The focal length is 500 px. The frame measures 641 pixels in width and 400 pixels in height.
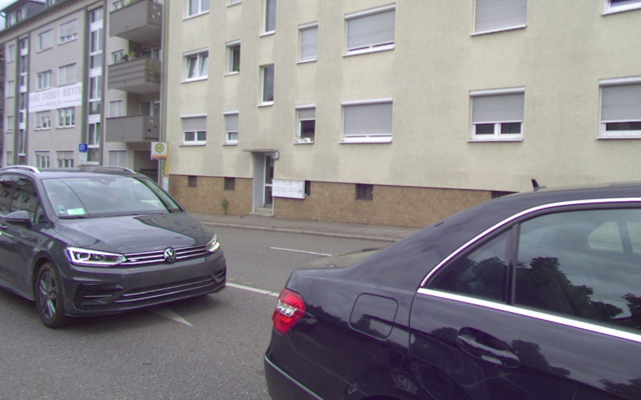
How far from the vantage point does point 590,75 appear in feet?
36.7

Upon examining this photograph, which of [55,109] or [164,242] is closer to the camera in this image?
[164,242]

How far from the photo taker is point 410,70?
14866 millimetres

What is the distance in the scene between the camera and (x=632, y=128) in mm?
10903

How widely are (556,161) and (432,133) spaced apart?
3751 mm

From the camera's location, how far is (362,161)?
16.3 metres

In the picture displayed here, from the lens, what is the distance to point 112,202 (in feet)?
23.3

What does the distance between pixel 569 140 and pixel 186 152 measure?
1744 centimetres

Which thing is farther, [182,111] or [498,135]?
[182,111]

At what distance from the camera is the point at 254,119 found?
66.5 feet

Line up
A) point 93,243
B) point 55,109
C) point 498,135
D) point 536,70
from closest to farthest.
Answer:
1. point 93,243
2. point 536,70
3. point 498,135
4. point 55,109

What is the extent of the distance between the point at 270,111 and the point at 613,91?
12393mm

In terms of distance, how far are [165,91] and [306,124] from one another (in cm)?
934

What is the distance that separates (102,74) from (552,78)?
87.4 feet

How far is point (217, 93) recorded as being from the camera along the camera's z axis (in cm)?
2212

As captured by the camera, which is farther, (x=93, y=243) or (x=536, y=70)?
(x=536, y=70)

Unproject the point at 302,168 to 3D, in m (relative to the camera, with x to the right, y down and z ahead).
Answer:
(-0.65, -1.15, 18.41)

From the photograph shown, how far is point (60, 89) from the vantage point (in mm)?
35324

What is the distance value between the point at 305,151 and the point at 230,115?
16.0 feet

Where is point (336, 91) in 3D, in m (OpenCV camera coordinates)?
(0.58, -3.64, 17.07)

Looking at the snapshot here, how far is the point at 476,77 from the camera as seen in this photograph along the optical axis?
13357 mm

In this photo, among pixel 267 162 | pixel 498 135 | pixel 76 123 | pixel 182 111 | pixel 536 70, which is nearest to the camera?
pixel 536 70

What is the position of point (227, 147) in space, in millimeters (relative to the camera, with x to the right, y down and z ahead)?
(-3897, -2201, 21639)
